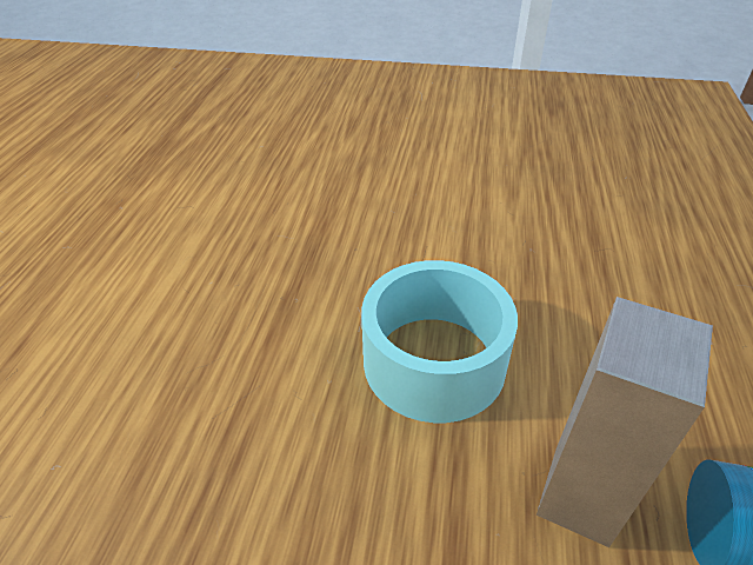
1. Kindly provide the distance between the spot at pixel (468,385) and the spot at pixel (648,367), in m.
0.12
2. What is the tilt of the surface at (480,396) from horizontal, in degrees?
90
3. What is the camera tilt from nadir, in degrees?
47
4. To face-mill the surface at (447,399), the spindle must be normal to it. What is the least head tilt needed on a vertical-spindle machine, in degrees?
90
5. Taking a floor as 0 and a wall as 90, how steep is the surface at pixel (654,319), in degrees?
0
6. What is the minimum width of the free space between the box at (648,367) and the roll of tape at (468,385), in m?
0.05
